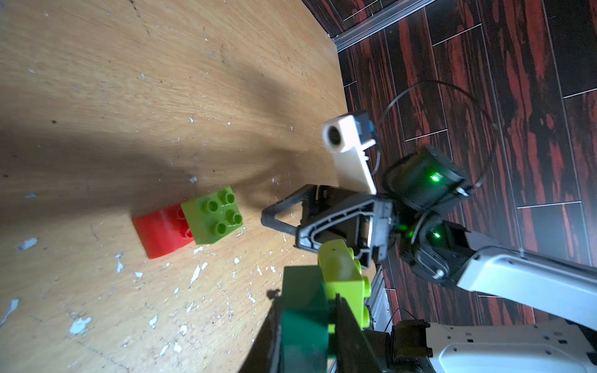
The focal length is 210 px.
Prompt: Please find the distance between the lime green brick at (212, 215) and the gripper's fingertips. Give it in cm. Number only.
Response: 9.4

